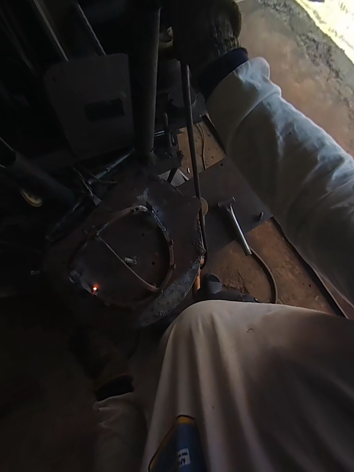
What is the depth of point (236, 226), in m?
0.798
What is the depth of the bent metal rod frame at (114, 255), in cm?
45.4
